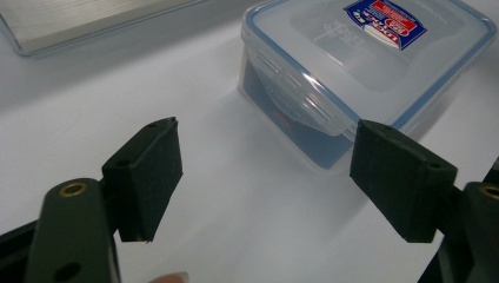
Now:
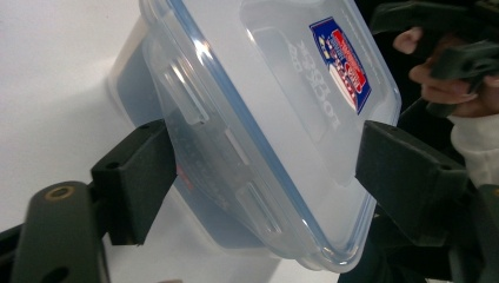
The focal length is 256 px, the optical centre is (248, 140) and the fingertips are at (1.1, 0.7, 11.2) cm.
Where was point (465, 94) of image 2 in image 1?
out of view
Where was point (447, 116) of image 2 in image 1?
out of view
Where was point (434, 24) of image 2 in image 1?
out of view
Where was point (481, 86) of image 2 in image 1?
out of view
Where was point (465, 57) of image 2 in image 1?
out of view
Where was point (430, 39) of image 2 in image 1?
out of view
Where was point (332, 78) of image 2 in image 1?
[367, 33]
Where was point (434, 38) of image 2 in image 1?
out of view
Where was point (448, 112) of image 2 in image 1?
out of view
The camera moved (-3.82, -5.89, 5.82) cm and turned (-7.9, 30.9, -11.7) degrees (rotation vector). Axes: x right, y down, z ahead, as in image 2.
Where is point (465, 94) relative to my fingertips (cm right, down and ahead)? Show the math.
Match in image 1: out of view, so can't triangulate
Depth ≈ 24.2 cm
Right of the camera ≈ 20.8 cm
Down from the camera ≈ -4.4 cm
Offset = (right, down, depth) − fingertips = (20.8, -4.4, 24.2) − (1.1, 0.7, 11.2) = (19.7, -5.1, 13.0) cm
Between the fingers? no
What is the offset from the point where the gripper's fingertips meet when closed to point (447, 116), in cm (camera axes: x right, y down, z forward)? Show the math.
Match in image 1: out of view, so can't triangulate
Depth ≈ 26.9 cm
Right of the camera ≈ 21.3 cm
Down from the camera ≈ -2.6 cm
Offset = (right, down, depth) − fingertips = (21.3, -2.6, 26.9) − (1.1, 0.7, 11.2) = (20.2, -3.3, 15.7) cm
Between the fingers? no
